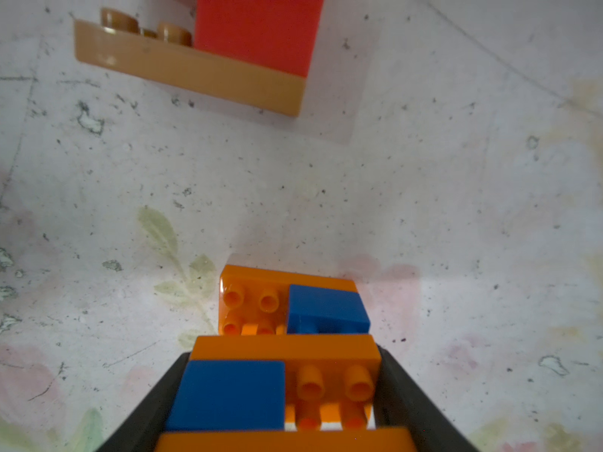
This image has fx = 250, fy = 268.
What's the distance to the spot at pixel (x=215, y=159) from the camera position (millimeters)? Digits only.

105

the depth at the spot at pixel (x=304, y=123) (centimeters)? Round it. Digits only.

10

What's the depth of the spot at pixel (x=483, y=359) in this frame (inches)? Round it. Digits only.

6

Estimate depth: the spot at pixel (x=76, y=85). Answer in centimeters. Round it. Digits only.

9

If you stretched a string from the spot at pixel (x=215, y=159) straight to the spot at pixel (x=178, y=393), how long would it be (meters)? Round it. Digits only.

0.08

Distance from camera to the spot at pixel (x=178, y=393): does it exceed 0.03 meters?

yes

